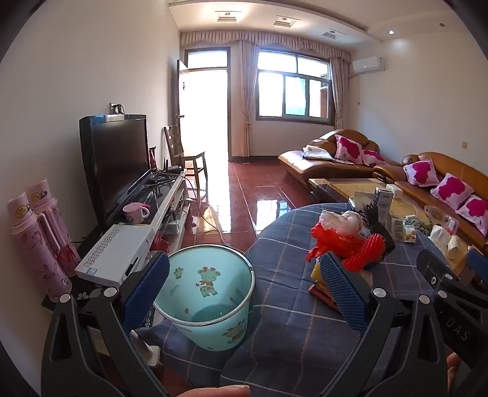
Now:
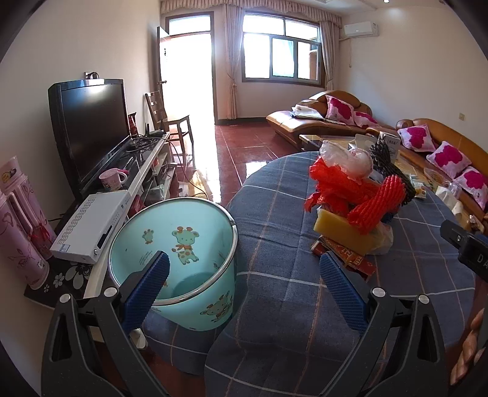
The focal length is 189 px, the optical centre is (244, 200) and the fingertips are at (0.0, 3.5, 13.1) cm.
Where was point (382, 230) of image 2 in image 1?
[363, 276]
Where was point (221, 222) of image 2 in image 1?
[241, 267]
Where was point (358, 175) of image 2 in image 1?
[348, 235]
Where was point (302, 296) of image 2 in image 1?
[299, 322]
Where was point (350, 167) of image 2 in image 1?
[341, 230]
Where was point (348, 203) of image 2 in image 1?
[339, 256]
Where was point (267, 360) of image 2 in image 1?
[273, 369]
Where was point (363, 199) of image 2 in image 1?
[350, 254]
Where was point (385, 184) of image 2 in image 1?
[368, 242]
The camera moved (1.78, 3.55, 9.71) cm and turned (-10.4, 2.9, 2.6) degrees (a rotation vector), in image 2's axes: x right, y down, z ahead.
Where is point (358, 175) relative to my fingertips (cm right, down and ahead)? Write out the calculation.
Match in image 1: (348, 235)
Lens distortion: noticeable, but triangulation still works here
Corrected for the turn = (348, 235) rotated by (10.4, -2.9, -2.6) degrees = (335, 196)
Parallax in x = 335 - 358 = -23 px
Pixels from centre = 335 - 244 = 91 px
Depth = (focal length * move right - pixels from centre * move ahead) / parallax = (189 * 1.78 - 91 * 9.71) / (-23) = (336.42 - 883.61) / (-23) = -547.19 / (-23) = 23.8 cm
Right of the camera ≈ 16.7 cm
Down from the camera ≈ -3.7 cm
From the fingertips = (right, down, depth) - fingertips = (16.7, -3.7, 23.8) - (0.0, 3.5, 13.1) = (16.7, -7.2, 10.7) cm
Between the fingers? no
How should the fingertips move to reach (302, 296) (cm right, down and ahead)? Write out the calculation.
Match in image 1: (299, 322)
Lens distortion: too large to triangulate
Depth by eye ≈ 18.2 cm
Right of the camera ≈ 6.4 cm
Down from the camera ≈ 10.6 cm
From the fingertips = (right, down, depth) - fingertips = (6.4, 10.6, 18.2) - (0.0, 3.5, 13.1) = (6.4, 7.1, 5.1) cm
Between the fingers? no
